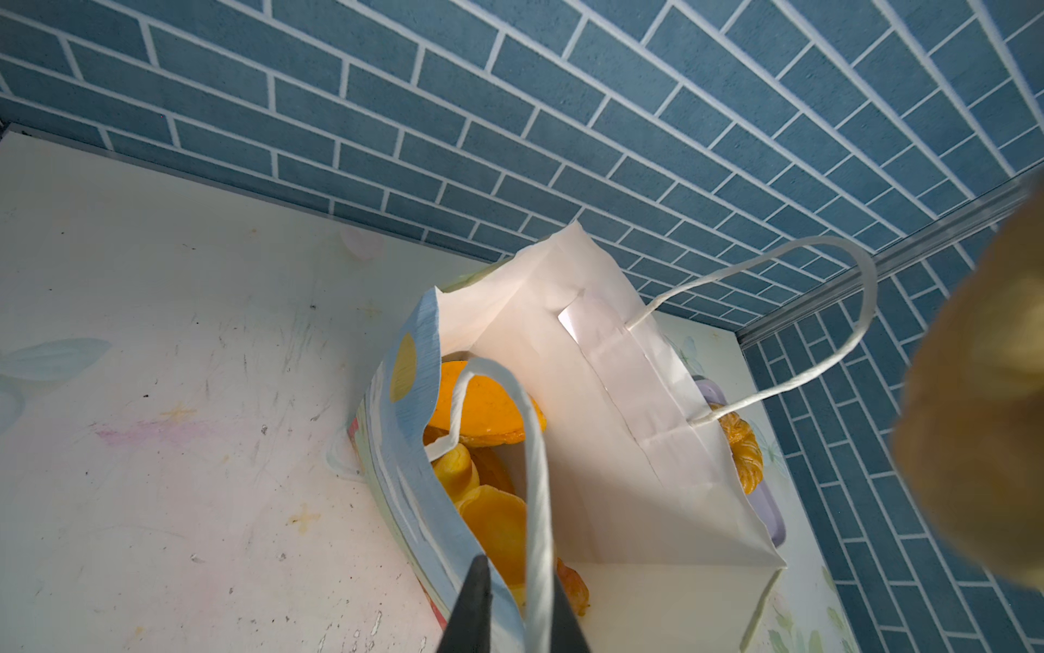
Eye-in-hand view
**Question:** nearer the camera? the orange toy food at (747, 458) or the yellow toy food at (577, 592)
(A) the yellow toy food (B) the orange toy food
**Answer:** A

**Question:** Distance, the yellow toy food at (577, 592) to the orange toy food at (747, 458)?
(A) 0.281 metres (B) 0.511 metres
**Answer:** B

